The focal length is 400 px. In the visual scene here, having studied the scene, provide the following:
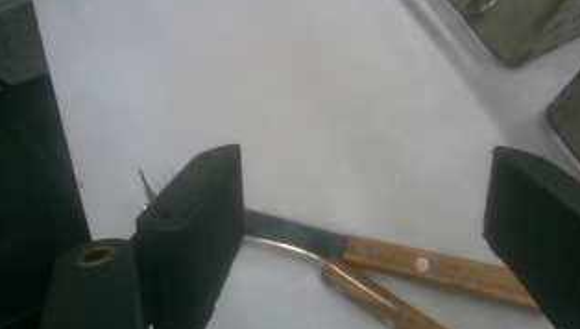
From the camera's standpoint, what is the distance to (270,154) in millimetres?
221

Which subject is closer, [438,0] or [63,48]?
[438,0]

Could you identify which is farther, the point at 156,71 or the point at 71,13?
the point at 71,13

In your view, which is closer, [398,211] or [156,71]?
[398,211]

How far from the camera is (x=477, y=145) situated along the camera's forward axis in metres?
0.205

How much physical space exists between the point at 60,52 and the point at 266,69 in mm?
136

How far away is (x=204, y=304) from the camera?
0.078m

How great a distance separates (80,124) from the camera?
0.245 m

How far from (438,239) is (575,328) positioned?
0.127 metres

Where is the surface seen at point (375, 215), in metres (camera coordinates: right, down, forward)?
(0.044, 0.026, 0.201)

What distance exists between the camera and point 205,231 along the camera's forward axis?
0.078m

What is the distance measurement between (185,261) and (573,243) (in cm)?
6.7

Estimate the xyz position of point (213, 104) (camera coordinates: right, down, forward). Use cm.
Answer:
(-4.4, -3.5, 23.7)

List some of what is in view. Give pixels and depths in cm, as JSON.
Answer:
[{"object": "knife", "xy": [381, 257], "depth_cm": 18.3}]

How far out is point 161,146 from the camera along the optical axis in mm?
232

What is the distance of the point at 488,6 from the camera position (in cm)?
20.3

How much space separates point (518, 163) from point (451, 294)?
0.119 meters

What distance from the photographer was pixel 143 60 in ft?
0.841
